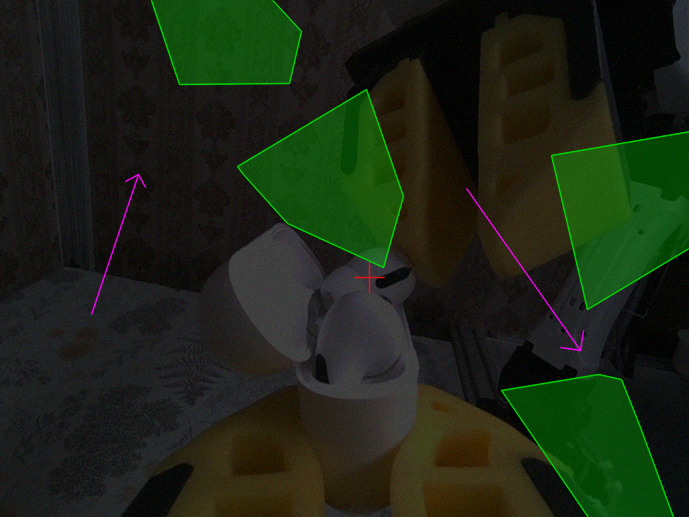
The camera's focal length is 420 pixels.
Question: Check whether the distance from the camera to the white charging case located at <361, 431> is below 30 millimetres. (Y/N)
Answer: N.

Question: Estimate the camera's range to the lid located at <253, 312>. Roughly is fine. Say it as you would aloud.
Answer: Sixty-three millimetres.

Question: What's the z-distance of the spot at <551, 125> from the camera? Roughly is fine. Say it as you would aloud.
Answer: Eighty-five millimetres.

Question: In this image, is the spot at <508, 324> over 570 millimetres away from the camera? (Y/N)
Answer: Y.

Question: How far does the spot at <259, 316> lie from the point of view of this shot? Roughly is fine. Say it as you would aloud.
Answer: Sixty-four millimetres.

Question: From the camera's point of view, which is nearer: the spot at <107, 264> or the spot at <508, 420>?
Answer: The spot at <508, 420>.

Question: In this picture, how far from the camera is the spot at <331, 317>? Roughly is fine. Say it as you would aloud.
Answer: Seventy-three millimetres.

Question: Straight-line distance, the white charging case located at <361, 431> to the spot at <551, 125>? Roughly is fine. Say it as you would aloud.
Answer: Seventy millimetres.

